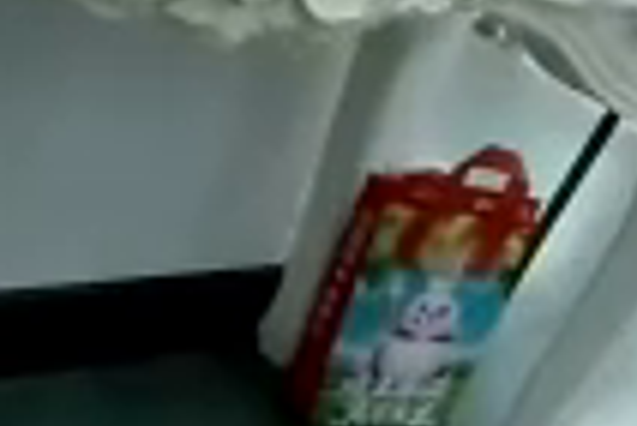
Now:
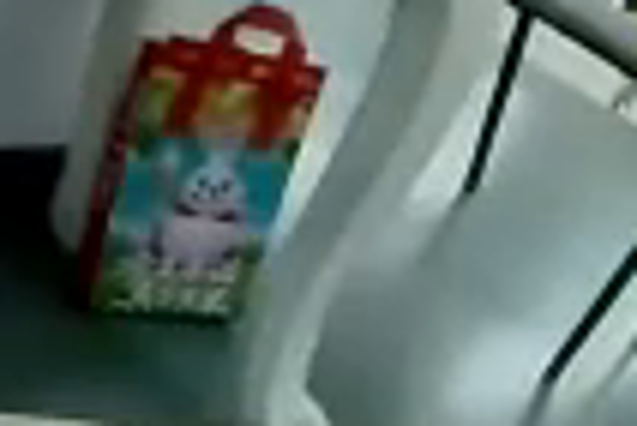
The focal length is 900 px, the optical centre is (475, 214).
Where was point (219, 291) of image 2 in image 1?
[428, 406]
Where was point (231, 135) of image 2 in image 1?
[452, 263]
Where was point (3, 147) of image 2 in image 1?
[220, 269]
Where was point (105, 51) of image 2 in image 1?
[328, 182]
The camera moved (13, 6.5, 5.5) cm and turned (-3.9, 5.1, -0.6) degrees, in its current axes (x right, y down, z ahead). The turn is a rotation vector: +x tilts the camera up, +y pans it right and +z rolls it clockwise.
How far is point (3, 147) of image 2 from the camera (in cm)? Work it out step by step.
Same point in image 1: (220, 269)
Lens distortion: too large to triangulate
Estimated depth ≈ 88.7 cm
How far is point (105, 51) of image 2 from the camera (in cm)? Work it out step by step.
Same point in image 1: (328, 182)
Lens distortion: too large to triangulate
Estimated depth ≈ 85.1 cm
